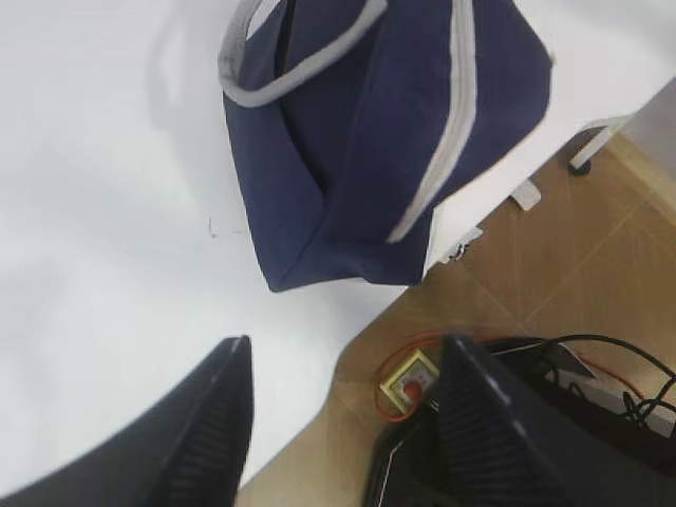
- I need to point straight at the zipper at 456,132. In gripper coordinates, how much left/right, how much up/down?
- The in-plane displacement from the gripper axis to the zipper at 456,132 amounts to 6.3 centimetres to the right and 2.2 centimetres up.
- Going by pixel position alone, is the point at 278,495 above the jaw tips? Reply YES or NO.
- NO.
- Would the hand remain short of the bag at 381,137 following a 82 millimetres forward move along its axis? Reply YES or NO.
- YES
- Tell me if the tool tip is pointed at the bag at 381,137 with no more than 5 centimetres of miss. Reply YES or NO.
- YES
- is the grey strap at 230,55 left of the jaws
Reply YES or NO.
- YES
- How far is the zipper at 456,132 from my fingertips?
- I estimate 20.3 centimetres.
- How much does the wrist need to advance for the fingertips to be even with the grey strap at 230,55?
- Approx. 31.5 centimetres.
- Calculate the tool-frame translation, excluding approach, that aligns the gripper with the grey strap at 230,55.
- Go 8.6 centimetres to the left and 5.8 centimetres up.
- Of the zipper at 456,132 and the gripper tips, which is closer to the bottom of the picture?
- The gripper tips are closer to the bottom edge than the zipper at 456,132.
